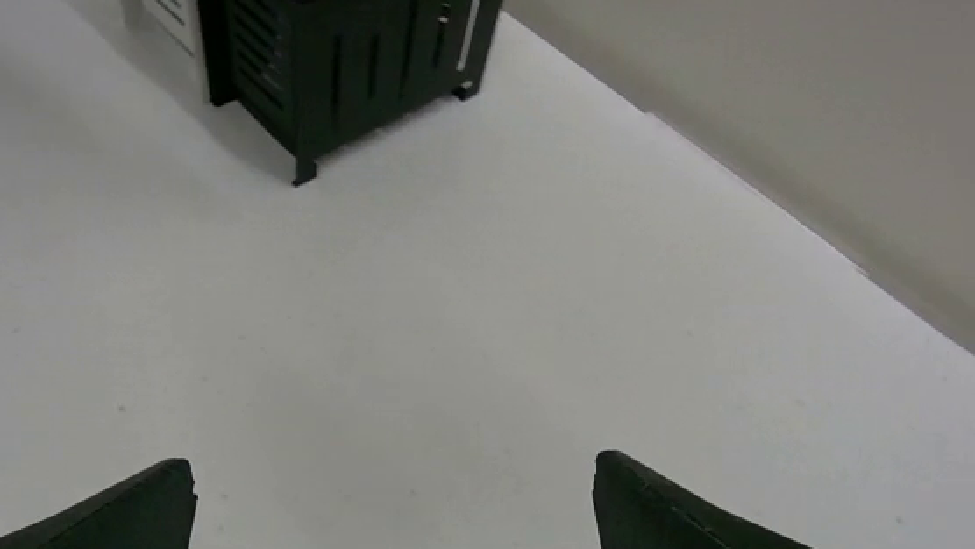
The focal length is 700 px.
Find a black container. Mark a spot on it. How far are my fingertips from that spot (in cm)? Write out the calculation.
Where the fingertips would meet: pixel (393, 470), depth ≈ 14.9 cm
Black container: pixel (334, 64), depth ≈ 43.1 cm
Ahead = object depth - fingertip depth = 43.1 - 14.9 = 28.2 cm
Right of the fingertips ≈ -4.7 cm
Down from the fingertips ≈ -21.7 cm
Straight-line distance = √(ahead² + right² + down²) = √(28.2² + (-4.7)² + (-21.7)²) = 35.9 cm
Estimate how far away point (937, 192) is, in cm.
49.0
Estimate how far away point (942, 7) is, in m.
0.430
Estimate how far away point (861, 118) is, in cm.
49.9
